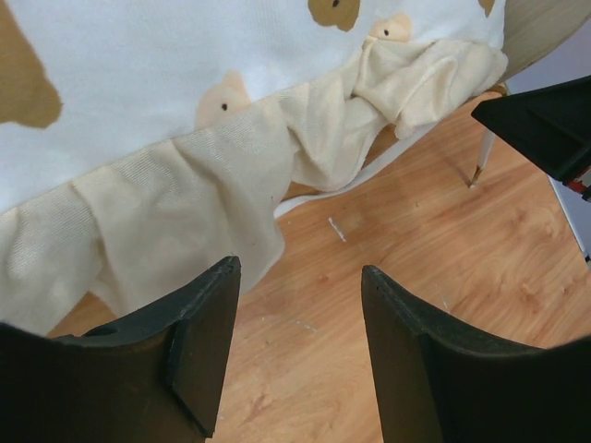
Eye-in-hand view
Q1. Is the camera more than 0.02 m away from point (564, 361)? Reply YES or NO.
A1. YES.

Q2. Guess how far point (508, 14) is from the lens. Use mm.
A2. Approximately 281 mm.

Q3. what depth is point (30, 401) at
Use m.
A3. Approximately 0.041 m.

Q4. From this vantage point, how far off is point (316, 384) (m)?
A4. Approximately 0.285 m.

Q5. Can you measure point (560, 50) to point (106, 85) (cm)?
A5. Approximately 63.6 cm.

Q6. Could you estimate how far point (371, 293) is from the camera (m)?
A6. Approximately 0.126 m.

